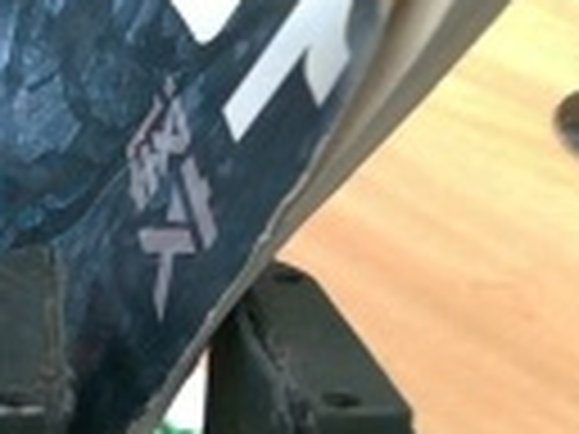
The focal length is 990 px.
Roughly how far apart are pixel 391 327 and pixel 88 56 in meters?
0.22

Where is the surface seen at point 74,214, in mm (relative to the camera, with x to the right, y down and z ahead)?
(-24, 0, 107)

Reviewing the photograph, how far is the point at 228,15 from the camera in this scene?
110 mm

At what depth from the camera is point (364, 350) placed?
0.09 m

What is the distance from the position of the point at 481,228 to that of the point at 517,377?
5.9 cm

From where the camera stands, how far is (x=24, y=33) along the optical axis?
118 mm

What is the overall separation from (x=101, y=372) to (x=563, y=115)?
1.085 ft

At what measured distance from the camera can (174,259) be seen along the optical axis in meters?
0.09

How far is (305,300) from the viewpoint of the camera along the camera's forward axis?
0.10 metres

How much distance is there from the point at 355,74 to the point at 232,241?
0.03 metres

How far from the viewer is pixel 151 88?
11.5 centimetres

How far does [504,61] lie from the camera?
42.0cm

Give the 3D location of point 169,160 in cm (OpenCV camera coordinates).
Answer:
(-1.3, -0.6, 11.0)

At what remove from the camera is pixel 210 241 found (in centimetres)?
9.1

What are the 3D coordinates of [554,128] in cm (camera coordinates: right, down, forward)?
(9.3, -3.2, 39.6)

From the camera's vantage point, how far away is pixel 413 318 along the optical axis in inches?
12.83
